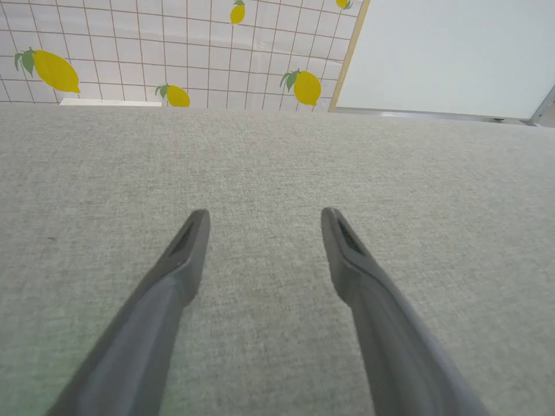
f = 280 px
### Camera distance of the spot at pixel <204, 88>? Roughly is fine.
Estimated at 656 mm.

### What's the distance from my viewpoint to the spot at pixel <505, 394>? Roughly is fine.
Close to 102 mm.

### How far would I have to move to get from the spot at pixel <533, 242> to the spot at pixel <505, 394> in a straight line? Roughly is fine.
Approximately 126 mm.

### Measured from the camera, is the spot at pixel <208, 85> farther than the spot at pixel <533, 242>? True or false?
true

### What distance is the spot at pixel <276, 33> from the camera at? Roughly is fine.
Roughly 616 mm from the viewpoint.

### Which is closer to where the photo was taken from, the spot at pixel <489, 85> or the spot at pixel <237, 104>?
I'd say the spot at pixel <237, 104>.

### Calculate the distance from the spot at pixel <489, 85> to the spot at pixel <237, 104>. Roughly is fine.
Looks like 1031 mm.

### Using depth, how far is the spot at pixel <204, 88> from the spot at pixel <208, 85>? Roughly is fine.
Looks like 11 mm.

